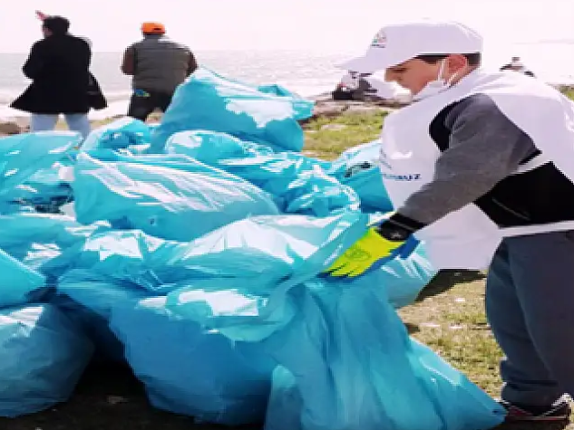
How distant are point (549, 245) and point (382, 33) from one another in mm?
601

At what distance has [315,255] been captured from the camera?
250 centimetres

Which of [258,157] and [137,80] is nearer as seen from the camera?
[258,157]

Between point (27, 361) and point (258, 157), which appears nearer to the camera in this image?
point (27, 361)

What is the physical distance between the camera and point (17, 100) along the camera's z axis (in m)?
5.60

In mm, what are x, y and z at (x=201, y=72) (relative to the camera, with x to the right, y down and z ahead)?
(-378, -631, 4670)

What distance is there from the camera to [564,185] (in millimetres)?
2314

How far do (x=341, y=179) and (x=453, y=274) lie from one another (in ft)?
1.87

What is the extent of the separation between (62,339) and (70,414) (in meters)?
0.20

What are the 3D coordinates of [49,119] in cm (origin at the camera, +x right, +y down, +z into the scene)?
(-131, -52, 575)

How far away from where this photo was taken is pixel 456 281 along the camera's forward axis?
404 centimetres

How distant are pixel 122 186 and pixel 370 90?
1.07 metres

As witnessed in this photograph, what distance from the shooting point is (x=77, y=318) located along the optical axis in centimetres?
294

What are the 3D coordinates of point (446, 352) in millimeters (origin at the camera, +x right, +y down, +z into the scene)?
(484, 419, 3230)

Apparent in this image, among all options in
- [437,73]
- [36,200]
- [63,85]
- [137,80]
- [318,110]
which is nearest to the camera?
[437,73]

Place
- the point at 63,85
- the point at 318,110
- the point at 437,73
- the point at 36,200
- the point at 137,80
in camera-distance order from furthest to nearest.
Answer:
the point at 318,110 → the point at 137,80 → the point at 63,85 → the point at 36,200 → the point at 437,73

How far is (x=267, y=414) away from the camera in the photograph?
2.53 meters

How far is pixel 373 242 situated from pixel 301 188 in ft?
4.68

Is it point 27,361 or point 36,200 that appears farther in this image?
point 36,200

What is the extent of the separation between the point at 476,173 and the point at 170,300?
862 mm

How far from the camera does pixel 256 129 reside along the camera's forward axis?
440cm

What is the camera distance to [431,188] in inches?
88.7

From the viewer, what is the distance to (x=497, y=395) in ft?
9.50
